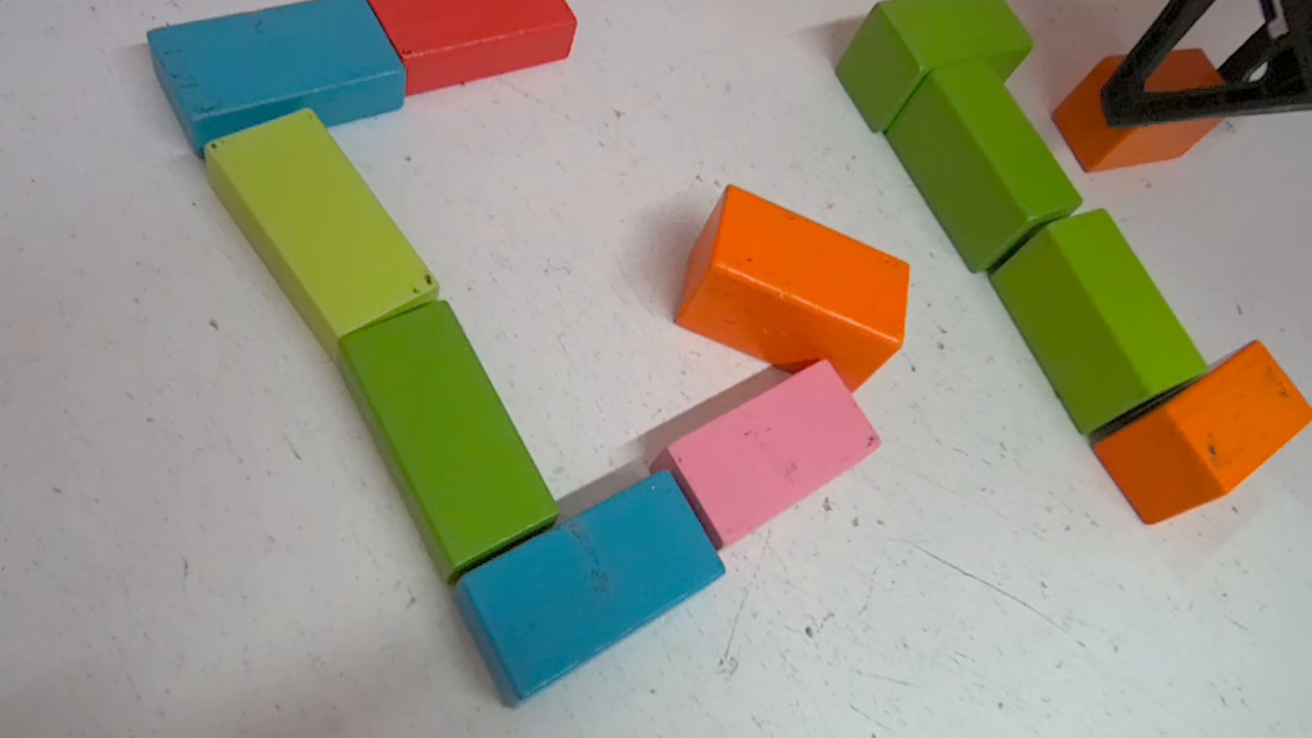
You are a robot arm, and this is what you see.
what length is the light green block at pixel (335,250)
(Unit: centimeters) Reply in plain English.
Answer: The estimated length of the light green block at pixel (335,250) is 6.0 centimeters.
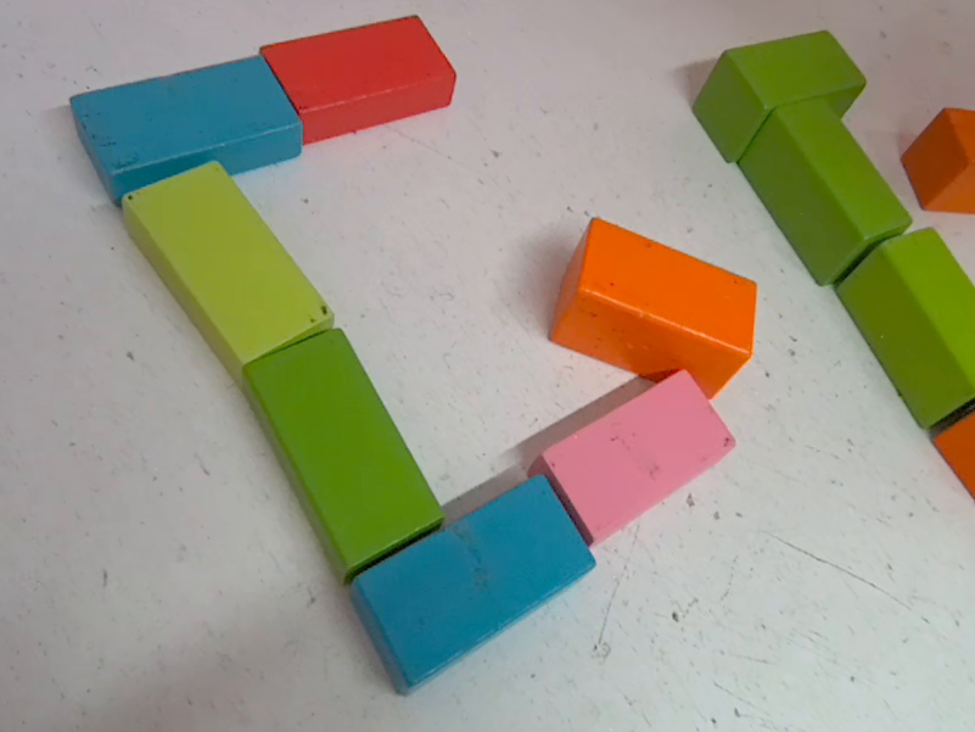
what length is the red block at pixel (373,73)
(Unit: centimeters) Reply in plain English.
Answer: The estimated length of the red block at pixel (373,73) is 5.7 centimeters.
